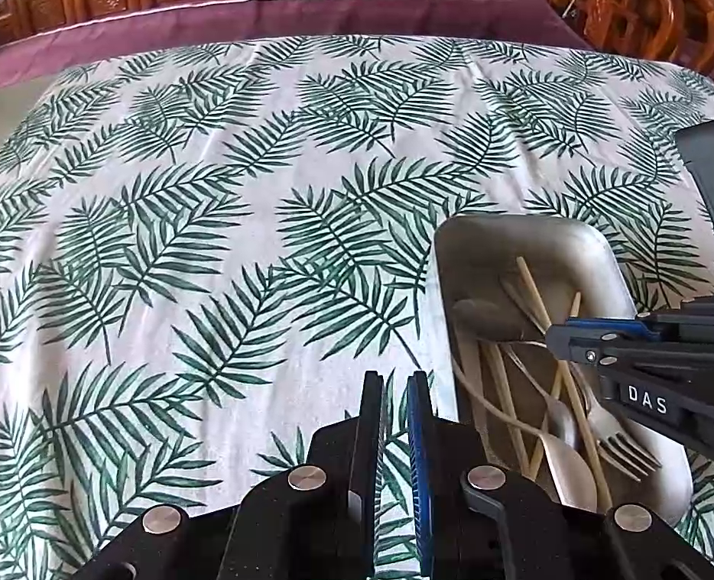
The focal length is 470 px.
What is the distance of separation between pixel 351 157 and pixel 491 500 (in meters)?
0.38

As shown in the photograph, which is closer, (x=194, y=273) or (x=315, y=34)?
(x=194, y=273)

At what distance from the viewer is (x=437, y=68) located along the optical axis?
53.1cm

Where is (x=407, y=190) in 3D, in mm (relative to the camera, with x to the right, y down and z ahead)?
(42, -83, 387)

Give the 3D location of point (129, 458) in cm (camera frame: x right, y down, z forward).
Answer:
(-13.8, 10.1, 24.7)

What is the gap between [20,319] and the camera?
0.988 ft

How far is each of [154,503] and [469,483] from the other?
22.3 cm

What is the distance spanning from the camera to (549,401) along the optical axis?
25.7 centimetres

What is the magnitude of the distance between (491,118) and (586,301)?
0.807 feet

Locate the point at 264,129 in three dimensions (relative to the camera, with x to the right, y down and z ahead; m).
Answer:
(-0.094, -0.158, 0.443)

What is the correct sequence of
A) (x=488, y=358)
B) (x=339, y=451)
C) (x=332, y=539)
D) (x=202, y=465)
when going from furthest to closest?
(x=488, y=358), (x=202, y=465), (x=339, y=451), (x=332, y=539)

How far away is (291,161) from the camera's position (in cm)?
41.0

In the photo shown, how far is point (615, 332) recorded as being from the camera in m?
0.20

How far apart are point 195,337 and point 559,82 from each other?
0.53 meters

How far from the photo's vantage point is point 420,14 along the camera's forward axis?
3.042 ft

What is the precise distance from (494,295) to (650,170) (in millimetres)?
276

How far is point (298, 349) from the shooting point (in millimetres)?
296

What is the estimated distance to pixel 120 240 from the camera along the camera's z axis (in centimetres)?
35.2

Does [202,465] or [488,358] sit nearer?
[202,465]

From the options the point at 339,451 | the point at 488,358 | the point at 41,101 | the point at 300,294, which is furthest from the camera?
the point at 41,101

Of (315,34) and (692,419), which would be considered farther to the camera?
(315,34)

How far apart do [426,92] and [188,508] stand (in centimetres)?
46.4

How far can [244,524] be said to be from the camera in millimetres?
71
